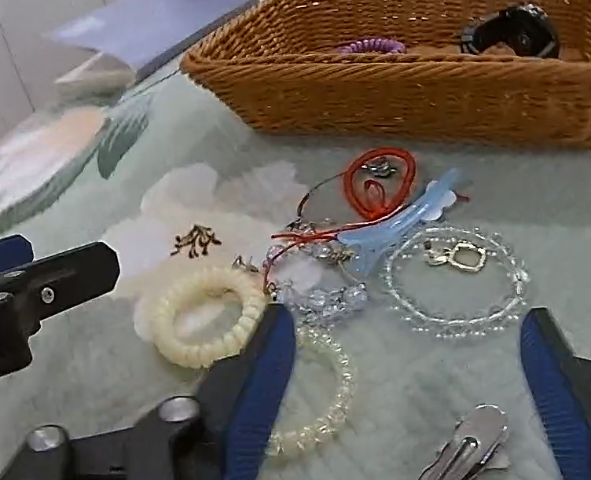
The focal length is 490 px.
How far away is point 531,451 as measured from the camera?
0.13 m

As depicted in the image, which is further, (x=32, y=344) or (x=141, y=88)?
(x=141, y=88)

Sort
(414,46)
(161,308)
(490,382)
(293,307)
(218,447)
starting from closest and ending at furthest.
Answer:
(218,447) → (490,382) → (293,307) → (161,308) → (414,46)

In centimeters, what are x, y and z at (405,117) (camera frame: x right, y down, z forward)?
(5.9, -6.7, 25.2)

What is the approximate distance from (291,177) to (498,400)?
0.561 ft

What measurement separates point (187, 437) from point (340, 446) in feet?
0.29

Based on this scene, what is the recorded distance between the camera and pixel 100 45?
1.582 feet

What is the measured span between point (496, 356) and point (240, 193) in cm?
16.9

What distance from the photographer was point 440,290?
0.19 meters

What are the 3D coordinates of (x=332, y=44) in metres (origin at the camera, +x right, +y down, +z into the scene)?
(0.026, -0.164, 0.385)

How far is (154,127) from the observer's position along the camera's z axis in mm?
373

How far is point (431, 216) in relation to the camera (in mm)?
214

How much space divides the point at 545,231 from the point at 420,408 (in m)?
0.10

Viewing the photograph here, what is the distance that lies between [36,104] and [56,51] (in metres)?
0.16

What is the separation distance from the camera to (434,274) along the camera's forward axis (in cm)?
19.3

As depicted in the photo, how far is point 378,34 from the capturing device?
0.36m

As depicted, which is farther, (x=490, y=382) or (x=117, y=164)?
(x=117, y=164)

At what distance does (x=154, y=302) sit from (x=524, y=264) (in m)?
0.17

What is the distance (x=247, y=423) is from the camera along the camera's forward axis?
0.285ft

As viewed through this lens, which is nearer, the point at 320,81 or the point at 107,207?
the point at 320,81

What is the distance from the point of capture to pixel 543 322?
0.337 ft

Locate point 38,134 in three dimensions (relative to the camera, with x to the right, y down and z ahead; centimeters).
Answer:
(-27.9, -10.0, 45.3)

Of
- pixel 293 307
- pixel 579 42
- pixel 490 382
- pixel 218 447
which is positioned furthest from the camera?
pixel 579 42
